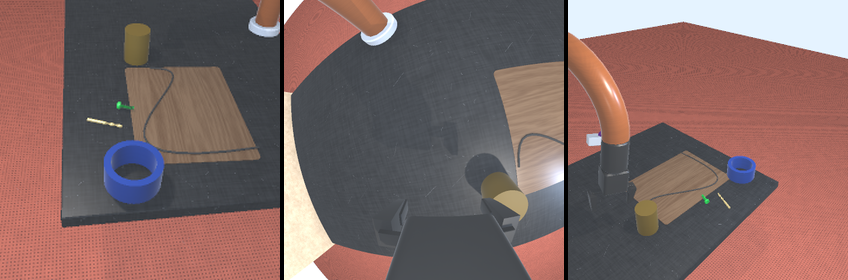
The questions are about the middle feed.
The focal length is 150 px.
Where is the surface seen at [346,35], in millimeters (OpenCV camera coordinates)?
(-822, -1076, 1078)

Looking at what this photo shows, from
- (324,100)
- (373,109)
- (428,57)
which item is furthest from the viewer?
(324,100)

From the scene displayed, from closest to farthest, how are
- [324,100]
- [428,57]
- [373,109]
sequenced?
1. [428,57]
2. [373,109]
3. [324,100]

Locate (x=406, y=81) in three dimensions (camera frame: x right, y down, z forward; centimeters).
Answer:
(-3.4, -11.1, 25.9)

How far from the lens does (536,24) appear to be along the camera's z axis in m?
0.17

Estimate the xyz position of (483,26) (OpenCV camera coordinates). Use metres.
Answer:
(0.115, -0.224, 0.208)

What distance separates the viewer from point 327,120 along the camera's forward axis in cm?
32.7

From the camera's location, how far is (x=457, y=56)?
0.23 meters

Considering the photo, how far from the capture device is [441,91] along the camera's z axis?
24.4 cm

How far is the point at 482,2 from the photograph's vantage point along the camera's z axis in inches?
7.77

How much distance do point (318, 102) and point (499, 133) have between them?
0.46 meters

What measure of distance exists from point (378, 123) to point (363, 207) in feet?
0.70

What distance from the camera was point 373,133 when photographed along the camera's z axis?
0.942ft

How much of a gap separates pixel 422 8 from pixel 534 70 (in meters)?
0.28

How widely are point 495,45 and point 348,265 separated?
2837 mm

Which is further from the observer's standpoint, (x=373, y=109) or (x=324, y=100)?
(x=324, y=100)

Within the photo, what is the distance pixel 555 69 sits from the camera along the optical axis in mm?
174

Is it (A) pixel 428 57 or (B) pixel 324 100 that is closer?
(A) pixel 428 57

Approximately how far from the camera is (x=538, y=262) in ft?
2.44

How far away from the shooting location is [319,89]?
1.093 ft

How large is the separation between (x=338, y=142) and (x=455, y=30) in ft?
1.20

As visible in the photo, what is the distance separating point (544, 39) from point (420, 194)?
415 mm
